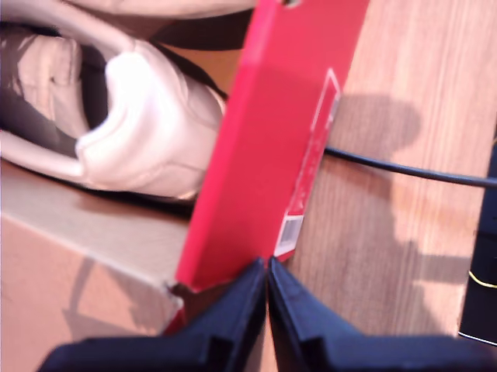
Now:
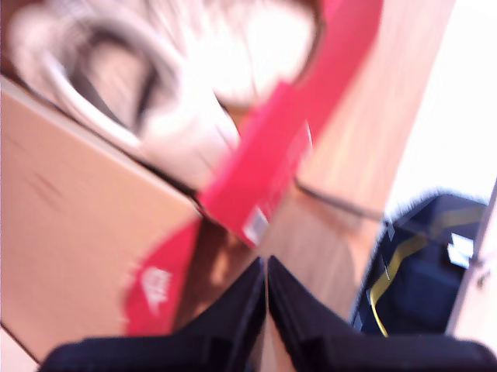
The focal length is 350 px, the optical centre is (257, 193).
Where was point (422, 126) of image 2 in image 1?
out of view
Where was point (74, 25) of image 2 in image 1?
out of view
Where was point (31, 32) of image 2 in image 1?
out of view
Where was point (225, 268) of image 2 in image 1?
hidden
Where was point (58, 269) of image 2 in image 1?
hidden
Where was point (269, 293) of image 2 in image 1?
on the gripper
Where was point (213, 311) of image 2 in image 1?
on the gripper
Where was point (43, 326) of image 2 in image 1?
out of view
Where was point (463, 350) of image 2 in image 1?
on the gripper
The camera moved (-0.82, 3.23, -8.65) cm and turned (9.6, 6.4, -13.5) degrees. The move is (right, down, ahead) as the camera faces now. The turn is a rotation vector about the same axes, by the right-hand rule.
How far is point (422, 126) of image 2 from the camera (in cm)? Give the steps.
Match in image 1: out of view, so can't triangulate
Depth ≈ 28.1 cm
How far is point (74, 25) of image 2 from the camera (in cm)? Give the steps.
Match in image 1: out of view, so can't triangulate
Depth ≈ 25.8 cm
